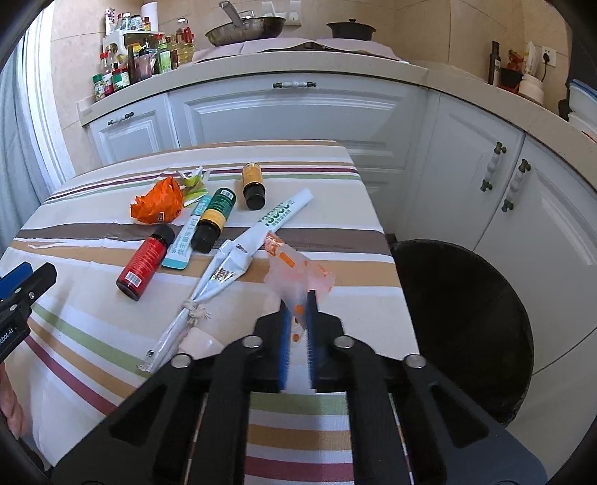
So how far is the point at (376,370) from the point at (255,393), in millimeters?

About 79 millimeters apart.

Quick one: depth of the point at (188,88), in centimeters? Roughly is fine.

Roughly 52 centimeters from the viewpoint.

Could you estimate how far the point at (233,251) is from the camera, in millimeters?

The depth is 168 millimeters.

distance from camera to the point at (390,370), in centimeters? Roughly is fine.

It's 7 centimeters away.

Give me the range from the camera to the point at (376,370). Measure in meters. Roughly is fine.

0.06 meters.

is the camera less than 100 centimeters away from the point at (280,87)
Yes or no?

Yes

